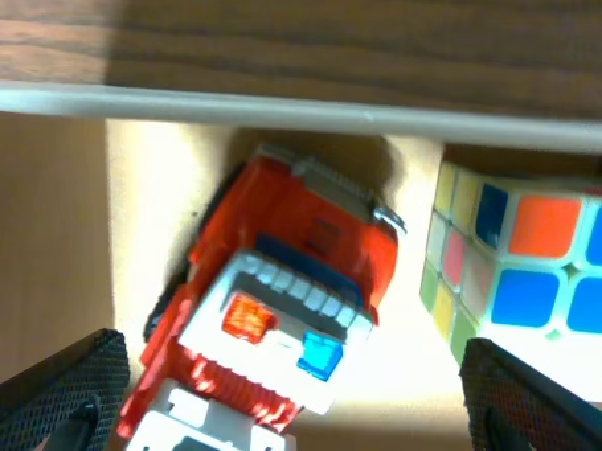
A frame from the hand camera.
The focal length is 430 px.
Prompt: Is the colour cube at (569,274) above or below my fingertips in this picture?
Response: The colour cube at (569,274) appears above the fingertips in the picture.

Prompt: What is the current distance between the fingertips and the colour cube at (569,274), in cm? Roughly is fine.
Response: The colour cube at (569,274) sits 7 cm from the gripper's fingertips.

